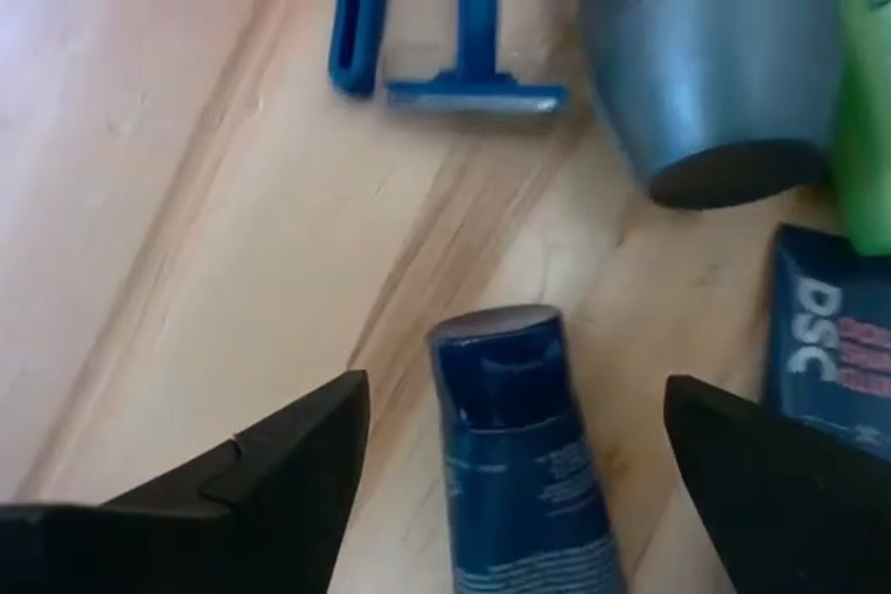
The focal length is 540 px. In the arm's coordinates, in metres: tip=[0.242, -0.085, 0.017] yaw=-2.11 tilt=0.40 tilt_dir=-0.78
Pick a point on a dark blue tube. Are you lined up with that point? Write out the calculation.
Dark blue tube: pixel (518, 454)
Going straight down, the gripper lands at: (519, 395)
Offset right in the image ≈ -0.001 m
Offset up in the image ≈ -0.011 m
Image right, in the arm's axes = (cos(yaw), sin(yaw)) = (cos(-2.11), sin(-2.11)) = (-0.513, -0.858)
Image up, in the arm's axes = (-sin(yaw), cos(yaw)) = (0.858, -0.513)
Move = offset right × image right + offset up × image up = -0.001 × (-0.513, -0.858) + (-0.011) × (0.858, -0.513) = (-0.009, 0.007) m
Goal = tip + move = (0.242, -0.085) + (-0.009, 0.007) = (0.233, -0.078) m
Distance to move = √((-0.009)² + 0.007²) = 0.011 m
Lined up (within 0.02 m)? 0.011 < 0.02, so yes
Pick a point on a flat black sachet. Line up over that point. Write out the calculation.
Flat black sachet: pixel (853, 357)
Going straight down, the gripper lands at: (519, 395)
Offset right in the image ≈ 0.080 m
Offset up in the image ≈ 0.007 m
Image right, in the arm's axes = (cos(yaw), sin(yaw)) = (cos(-2.11), sin(-2.11)) = (-0.513, -0.858)
Image up, in the arm's axes = (-sin(yaw), cos(yaw)) = (0.858, -0.513)
Move = offset right × image right + offset up × image up = 0.080 × (-0.513, -0.858) + 0.007 × (0.858, -0.513) = (-0.035, -0.072) m
Goal = tip + move = (0.242, -0.085) + (-0.035, -0.072) = (0.207, -0.157) m
Distance to move = √((-0.035)² + (-0.072)²) = 0.080 m
Lined up before moving (within 0.02 m)? 0.080 ≥ 0.02, so no
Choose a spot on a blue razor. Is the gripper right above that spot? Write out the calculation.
Blue razor: pixel (474, 75)
Going straight down, the gripper lands at: (519, 395)
Offset right in the image ≈ -0.009 m
Offset up in the image ≈ 0.068 m
Image right, in the arm's axes = (cos(yaw), sin(yaw)) = (cos(-2.11), sin(-2.11)) = (-0.513, -0.858)
Image up, in the arm's axes = (-sin(yaw), cos(yaw)) = (0.858, -0.513)
Move = offset right × image right + offset up × image up = -0.009 × (-0.513, -0.858) + 0.068 × (0.858, -0.513) = (0.063, -0.027) m
Goal = tip + move = (0.242, -0.085) + (0.063, -0.027) = (0.305, -0.112) m
Distance to move = √(0.063² + (-0.027)²) = 0.069 m
Lined up (within 0.02 m)? 0.069 ≥ 0.02, so no
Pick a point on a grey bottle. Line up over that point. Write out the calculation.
Grey bottle: pixel (705, 91)
Going straight down, the gripper lands at: (519, 395)
Offset right in the image ≈ 0.030 m
Offset up in the image ≈ 0.055 m
Image right, in the arm's axes = (cos(yaw), sin(yaw)) = (cos(-2.11), sin(-2.11)) = (-0.513, -0.858)
Image up, in the arm's axes = (-sin(yaw), cos(yaw)) = (0.858, -0.513)
Move = offset right × image right + offset up × image up = 0.030 × (-0.513, -0.858) + 0.055 × (0.858, -0.513) = (0.032, -0.054) m
Goal = tip + move = (0.242, -0.085) + (0.032, -0.054) = (0.274, -0.139) m
Distance to move = √(0.032² + (-0.054)²) = 0.063 m
Lined up before moving (within 0.02 m)? 0.063 ≥ 0.02, so no
